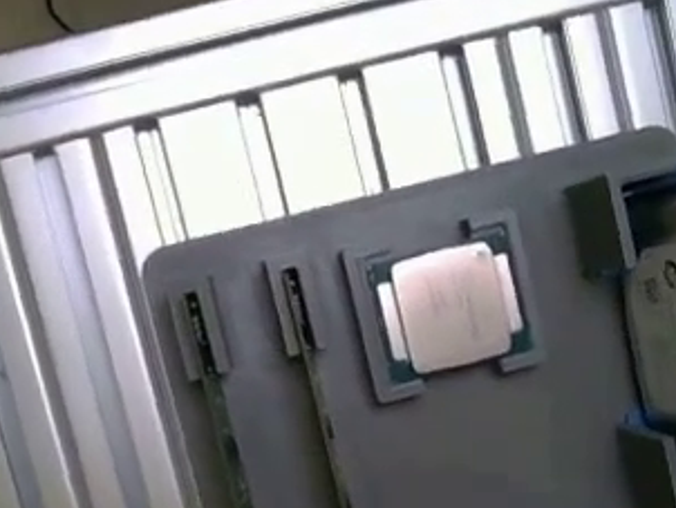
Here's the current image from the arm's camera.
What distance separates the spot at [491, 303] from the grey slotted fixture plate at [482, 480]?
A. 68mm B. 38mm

A.

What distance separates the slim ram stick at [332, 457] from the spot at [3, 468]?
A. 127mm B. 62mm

A.

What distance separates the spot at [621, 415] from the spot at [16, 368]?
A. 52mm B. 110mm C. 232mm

C.

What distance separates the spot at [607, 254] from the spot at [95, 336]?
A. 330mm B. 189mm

B.

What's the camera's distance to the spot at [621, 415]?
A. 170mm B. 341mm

B.

